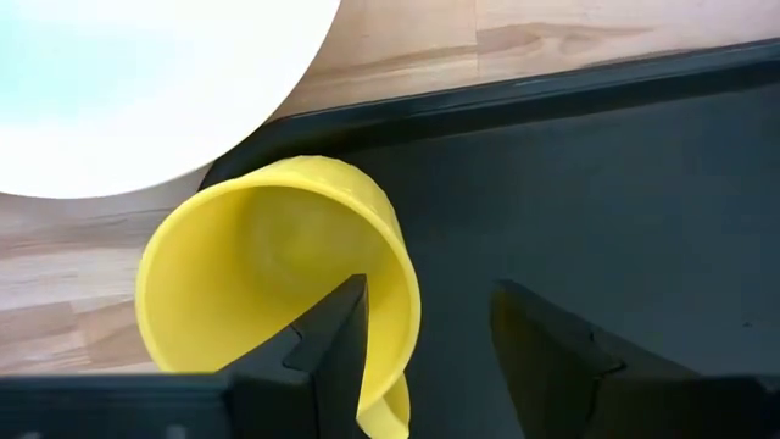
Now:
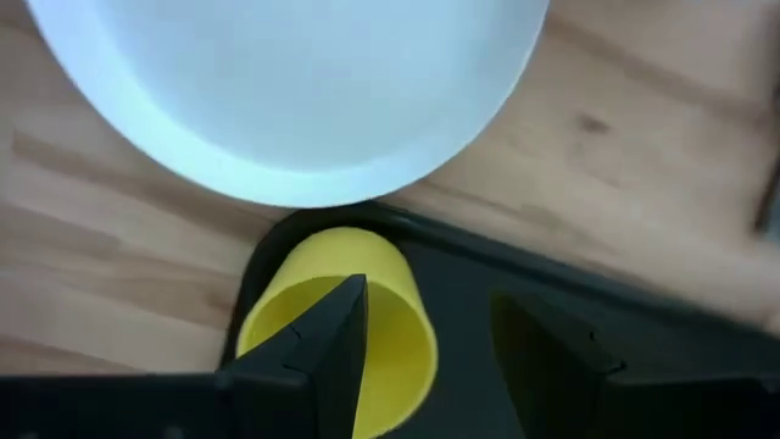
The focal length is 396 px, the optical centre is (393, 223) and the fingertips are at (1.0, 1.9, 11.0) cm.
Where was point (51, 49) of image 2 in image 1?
out of view
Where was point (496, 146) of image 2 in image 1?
out of view
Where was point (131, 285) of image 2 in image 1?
[111, 343]
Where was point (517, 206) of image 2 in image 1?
[469, 40]
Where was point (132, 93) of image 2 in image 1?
out of view
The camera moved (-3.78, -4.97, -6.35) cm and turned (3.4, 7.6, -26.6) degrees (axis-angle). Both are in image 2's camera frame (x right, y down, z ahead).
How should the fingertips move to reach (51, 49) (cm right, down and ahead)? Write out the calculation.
In image 1: out of view, so can't triangulate
Depth ≈ 21.5 cm
Right of the camera ≈ -18.8 cm
Down from the camera ≈ -9.6 cm
Offset = (right, down, depth) − fingertips = (-18.8, -9.6, 21.5) − (1.0, 1.9, 11.0) = (-19.8, -11.5, 10.5) cm
Between the fingers? no
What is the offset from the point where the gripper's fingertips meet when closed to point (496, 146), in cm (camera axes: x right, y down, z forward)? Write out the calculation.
In image 1: out of view, so can't triangulate
Depth ≈ 27.0 cm
Right of the camera = (x − centre x) × depth / focal length = (496 − 393) × 27.0 / 396 = 7.0 cm
Down from the camera = (y − centre y) × depth / focal length = (146 − 223) × 27.0 / 396 = -5.2 cm
Offset = (right, down, depth) − fingertips = (7.0, -5.2, 27.0) − (1.0, 1.9, 11.0) = (6.0, -7.1, 16.0) cm
Between the fingers? no
